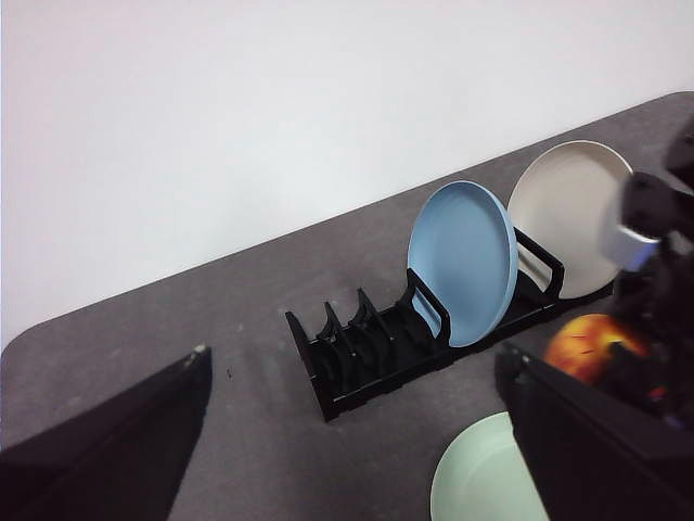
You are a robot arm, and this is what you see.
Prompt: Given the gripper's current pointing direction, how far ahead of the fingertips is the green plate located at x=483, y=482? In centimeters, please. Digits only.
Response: 26.4

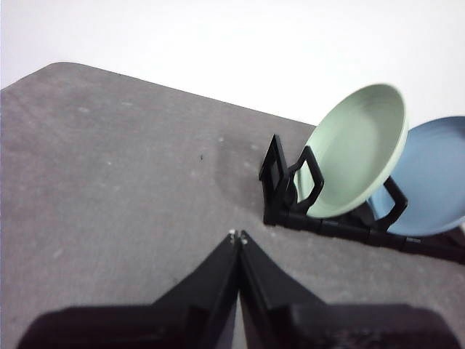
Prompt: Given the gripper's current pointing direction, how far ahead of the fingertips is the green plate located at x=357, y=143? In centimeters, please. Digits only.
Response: 33.9

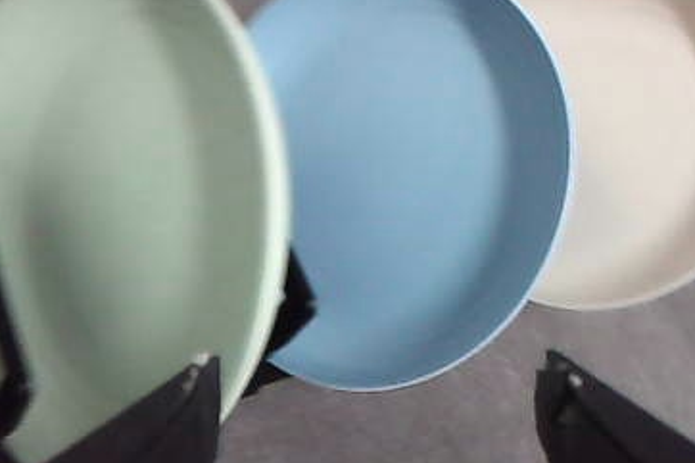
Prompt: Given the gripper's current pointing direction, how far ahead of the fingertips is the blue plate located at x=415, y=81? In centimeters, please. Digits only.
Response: 28.7

